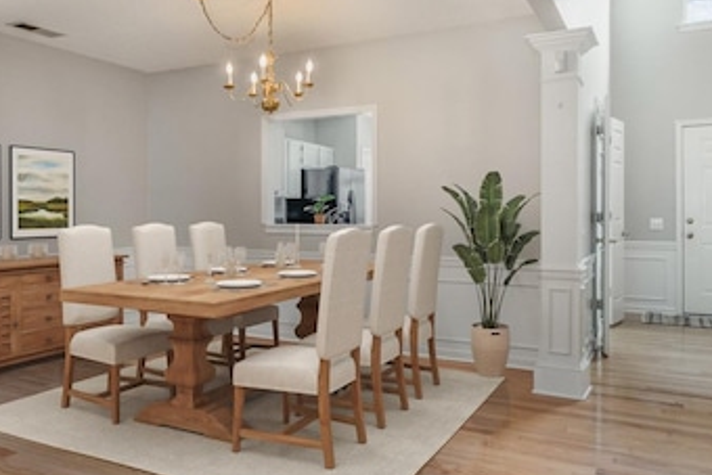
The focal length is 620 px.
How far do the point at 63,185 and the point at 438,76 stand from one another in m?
3.51

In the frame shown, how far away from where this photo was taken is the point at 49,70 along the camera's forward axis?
5391mm

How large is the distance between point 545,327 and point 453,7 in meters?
2.39

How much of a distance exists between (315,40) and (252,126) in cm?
110

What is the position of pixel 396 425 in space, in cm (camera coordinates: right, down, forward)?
(21, 102, 342)

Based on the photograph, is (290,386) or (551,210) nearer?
(290,386)

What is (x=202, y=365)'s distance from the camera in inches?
136

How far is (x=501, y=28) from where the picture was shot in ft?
16.1

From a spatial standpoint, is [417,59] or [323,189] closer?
[417,59]

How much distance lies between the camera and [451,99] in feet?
16.8

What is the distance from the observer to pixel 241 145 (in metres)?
6.02

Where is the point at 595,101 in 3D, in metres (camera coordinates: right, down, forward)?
(1.88, -1.09, 4.97)

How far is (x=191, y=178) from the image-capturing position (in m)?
6.29

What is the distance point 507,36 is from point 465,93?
533mm

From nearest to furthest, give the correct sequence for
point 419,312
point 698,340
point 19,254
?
point 419,312, point 19,254, point 698,340

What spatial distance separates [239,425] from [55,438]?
3.37 feet

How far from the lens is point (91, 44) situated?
537 centimetres

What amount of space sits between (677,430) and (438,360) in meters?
1.89

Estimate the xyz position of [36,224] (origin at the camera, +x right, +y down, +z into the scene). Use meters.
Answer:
(-2.82, -0.11, 5.27)

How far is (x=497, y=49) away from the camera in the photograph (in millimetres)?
4919

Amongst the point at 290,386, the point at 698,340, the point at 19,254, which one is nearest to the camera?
the point at 290,386

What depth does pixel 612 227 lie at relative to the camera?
248 inches

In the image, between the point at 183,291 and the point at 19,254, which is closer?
the point at 183,291
